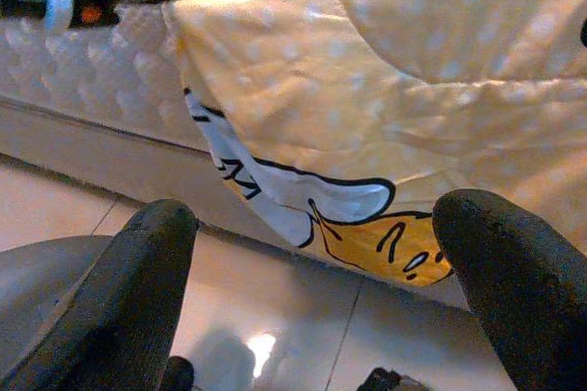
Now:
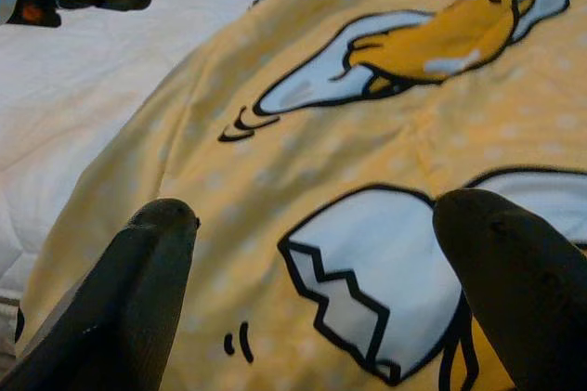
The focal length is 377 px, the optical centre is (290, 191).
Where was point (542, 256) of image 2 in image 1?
on the gripper
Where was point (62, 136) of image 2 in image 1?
out of view
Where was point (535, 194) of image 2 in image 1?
out of view
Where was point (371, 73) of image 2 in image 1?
out of view
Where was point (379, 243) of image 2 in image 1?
out of view
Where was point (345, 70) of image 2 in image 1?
out of view
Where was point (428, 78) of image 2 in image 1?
out of view
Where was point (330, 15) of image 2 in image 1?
out of view
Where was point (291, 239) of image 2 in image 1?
out of view
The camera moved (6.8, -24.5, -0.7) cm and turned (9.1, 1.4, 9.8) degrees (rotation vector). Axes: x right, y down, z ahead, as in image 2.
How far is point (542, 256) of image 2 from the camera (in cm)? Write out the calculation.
Same point in image 1: it moves with the camera, so can't triangulate
Depth ≈ 6.8 cm
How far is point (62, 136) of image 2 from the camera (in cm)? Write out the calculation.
Same point in image 1: out of view, so can't triangulate
Depth ≈ 39.4 cm
